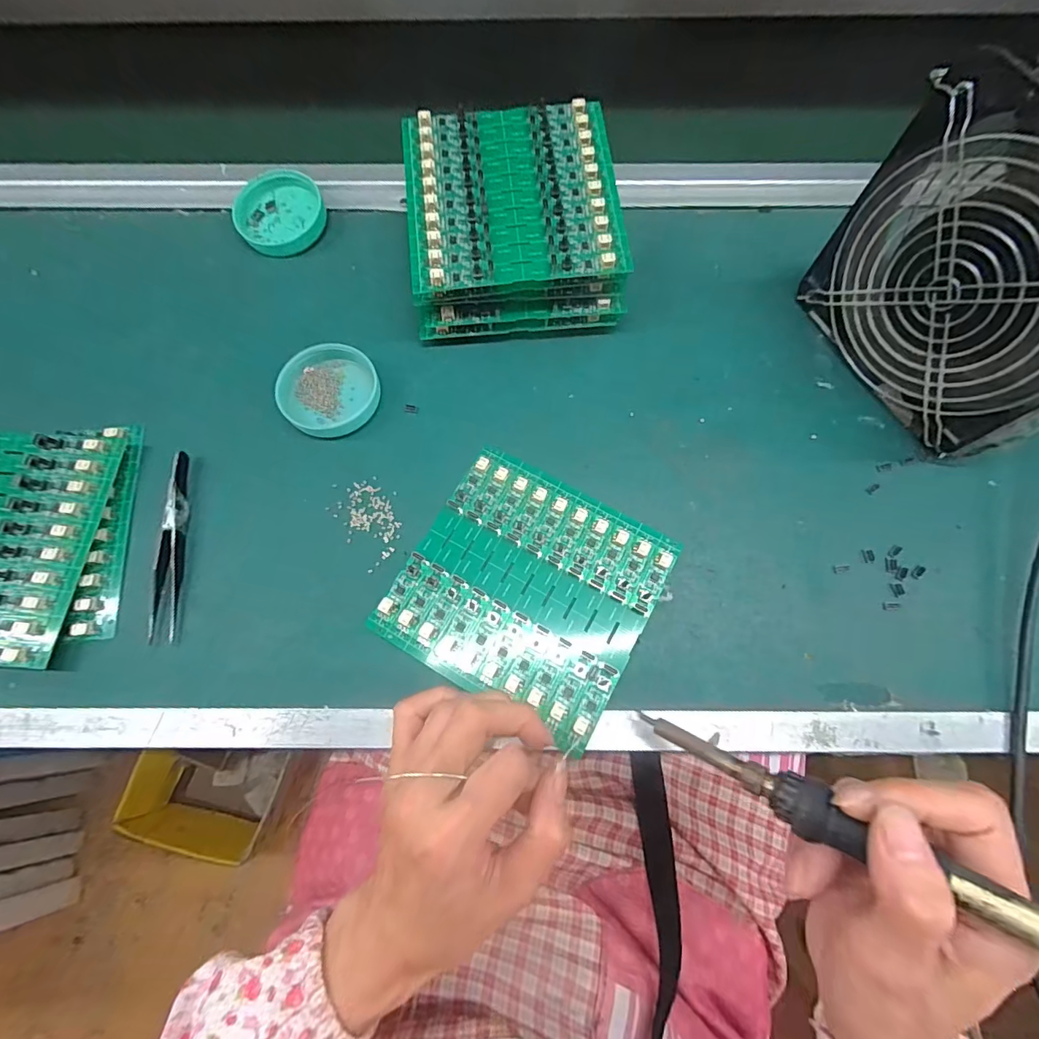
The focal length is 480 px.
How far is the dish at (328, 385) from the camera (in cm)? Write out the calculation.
Edge pixels: (274, 391), (381, 391)
Real size: about 7.2 cm
Size in the image = 381 - 274 = 107 px
Distance from the camera = focal length * real size / size in the image = 480 * 7.2 / 107 = 32.3 cm
